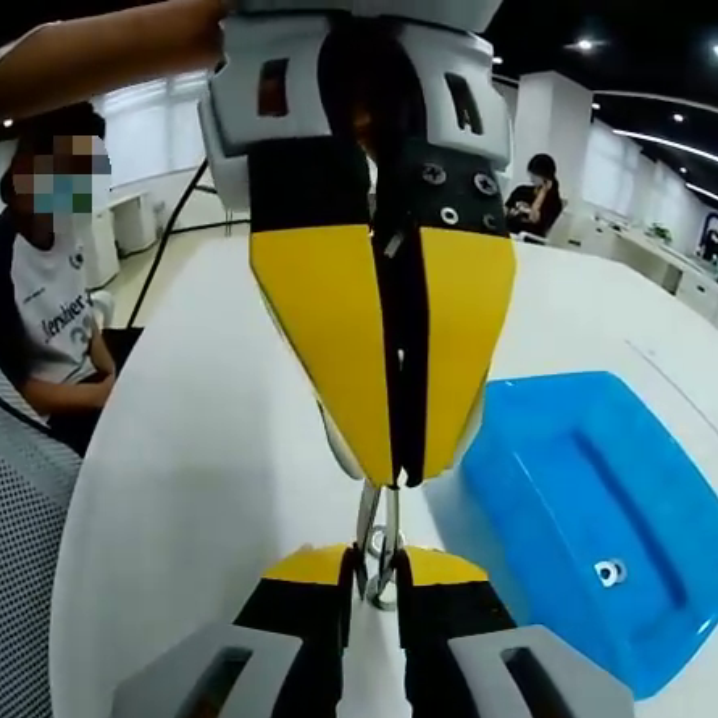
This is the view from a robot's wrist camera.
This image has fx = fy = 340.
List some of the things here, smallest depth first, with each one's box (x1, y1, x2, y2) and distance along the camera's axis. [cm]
white cabinet: [108, 192, 158, 255], 277.2 cm
white cabinet: [547, 211, 618, 260], 323.0 cm

